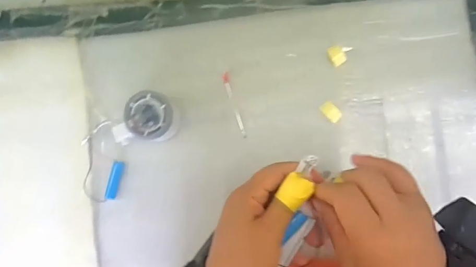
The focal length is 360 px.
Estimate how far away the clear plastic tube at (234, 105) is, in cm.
47.2
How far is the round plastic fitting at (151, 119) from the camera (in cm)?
45.5
